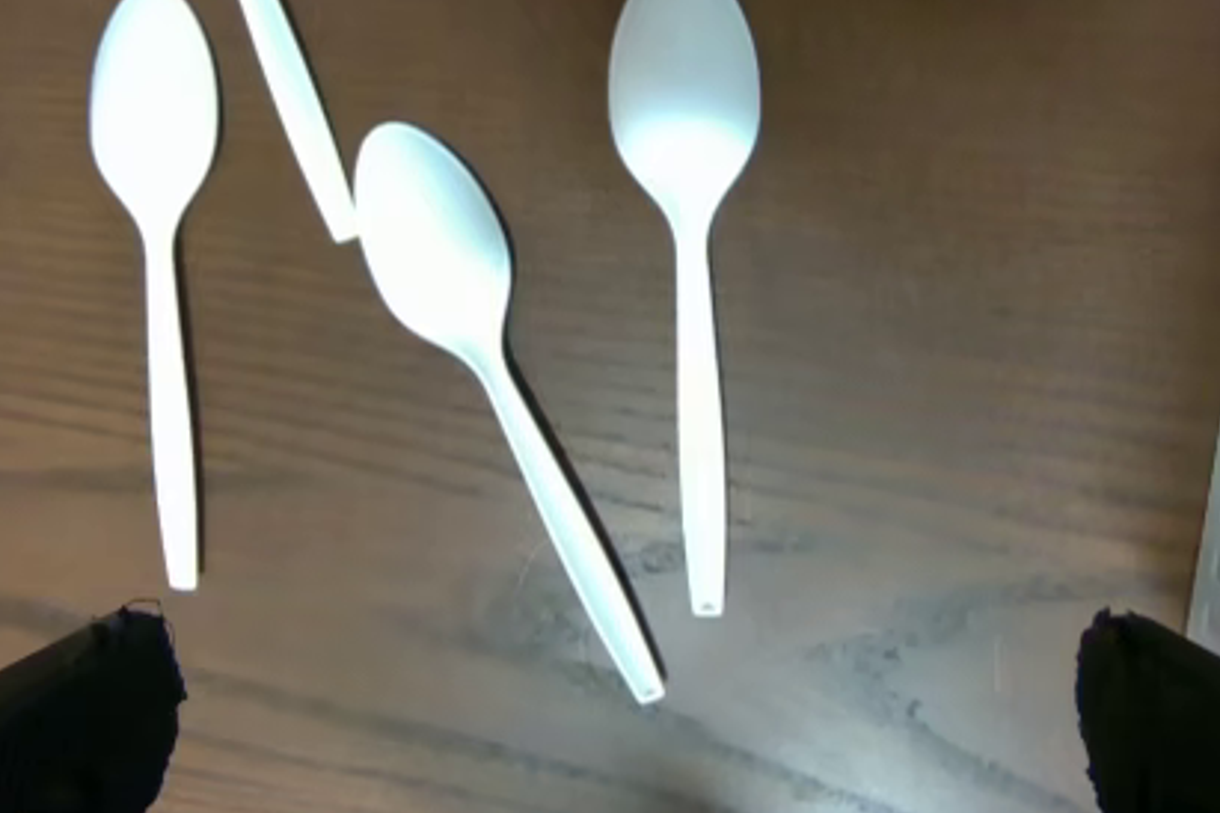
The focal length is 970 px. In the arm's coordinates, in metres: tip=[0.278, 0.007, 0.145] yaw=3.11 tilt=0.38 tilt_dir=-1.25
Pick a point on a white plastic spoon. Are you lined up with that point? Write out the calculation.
White plastic spoon: pixel (155, 87)
Going straight down, the gripper lands at: (693, 395)
Gap right in the image ≈ -0.147 m
Gap up in the image ≈ 0.079 m
Image right, in the arm's axes = (cos(yaw), sin(yaw)) = (cos(3.11), sin(3.11)) = (-1.000, 0.032)
Image up, in the arm's axes = (-sin(yaw), cos(yaw)) = (-0.032, -1.000)
Move = gap right × image right + gap up × image up = -0.147 × (-1.000, 0.032) + 0.079 × (-0.032, -1.000) = (0.144, -0.084) m
Target = tip + move = (0.278, 0.007) + (0.144, -0.084) = (0.422, -0.077) m
Distance to move = √(0.144² + (-0.084)²) = 0.167 m
Lined up (within 0.02 m)? 0.167 ≥ 0.02, so no
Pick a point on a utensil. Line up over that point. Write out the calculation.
Utensil: pixel (684, 66)
Going straight down, the gripper lands at: (693, 395)
Gap right in the image ≈ -0.004 m
Gap up in the image ≈ 0.083 m
Image right, in the arm's axes = (cos(yaw), sin(yaw)) = (cos(3.11), sin(3.11)) = (-1.000, 0.032)
Image up, in the arm's axes = (-sin(yaw), cos(yaw)) = (-0.032, -1.000)
Move = gap right × image right + gap up × image up = -0.004 × (-1.000, 0.032) + 0.083 × (-0.032, -1.000) = (0.001, -0.083) m
Target = tip + move = (0.278, 0.007) + (0.001, -0.083) = (0.279, -0.076) m
Distance to move = √(0.001² + (-0.083)²) = 0.083 m
Lined up before the move (within 0.02 m)? 0.083 ≥ 0.02, so no
